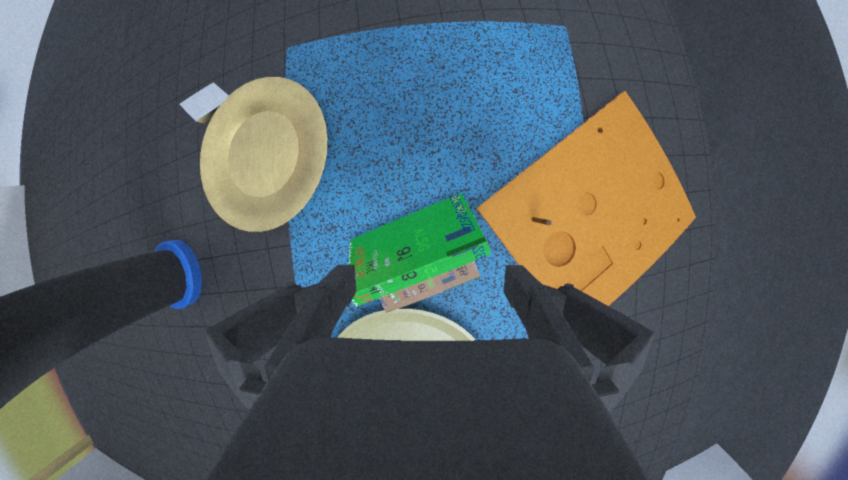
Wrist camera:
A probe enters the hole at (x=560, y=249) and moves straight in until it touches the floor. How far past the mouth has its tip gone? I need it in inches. 0.3
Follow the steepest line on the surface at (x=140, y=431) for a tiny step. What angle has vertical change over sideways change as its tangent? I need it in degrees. 0
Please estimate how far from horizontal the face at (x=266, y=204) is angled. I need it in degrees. 23
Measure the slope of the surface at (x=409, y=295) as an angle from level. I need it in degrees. 0
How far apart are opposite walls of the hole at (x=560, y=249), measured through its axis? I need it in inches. 1.4
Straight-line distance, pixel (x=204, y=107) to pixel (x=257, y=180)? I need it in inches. 4.7
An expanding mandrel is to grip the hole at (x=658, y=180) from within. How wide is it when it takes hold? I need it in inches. 0.7
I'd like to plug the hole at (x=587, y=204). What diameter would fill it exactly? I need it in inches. 0.9
